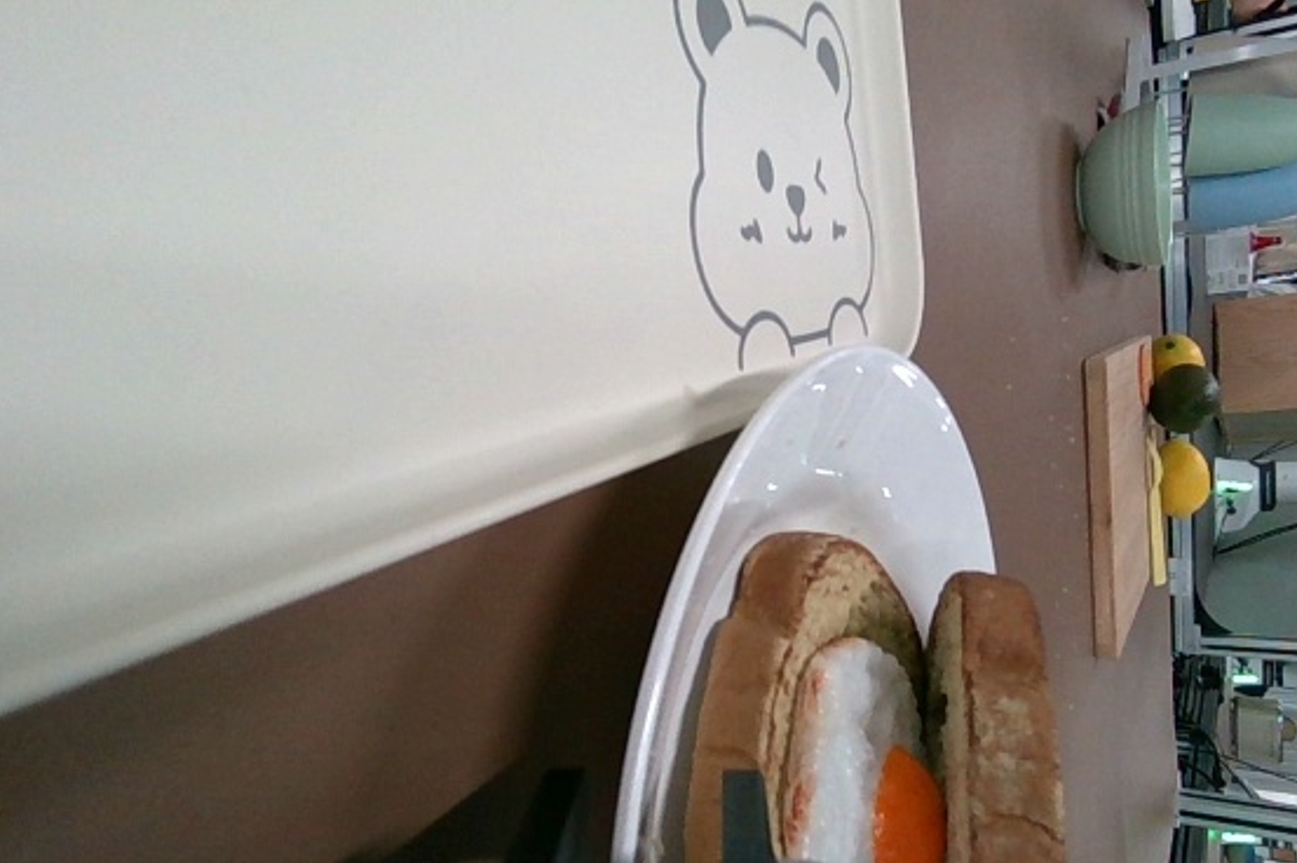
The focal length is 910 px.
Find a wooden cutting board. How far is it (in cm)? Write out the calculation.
Pixel: (1129, 561)
Edges: (1118, 346), (1130, 625)
Span in pixels = √((1130 − 1118)² + (625 − 346)²) = 279 px
True span ≈ 23.5 cm
Depth = focal length × true span ÷ span in pixels = 910 × 23.5 ÷ 279 = 76.6 cm
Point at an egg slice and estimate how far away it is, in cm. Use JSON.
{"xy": [861, 798], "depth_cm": 20.3}
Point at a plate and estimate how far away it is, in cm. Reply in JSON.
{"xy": [857, 451], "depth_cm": 23.8}
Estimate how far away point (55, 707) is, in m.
0.098
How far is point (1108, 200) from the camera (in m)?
0.639
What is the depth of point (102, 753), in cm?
10.2
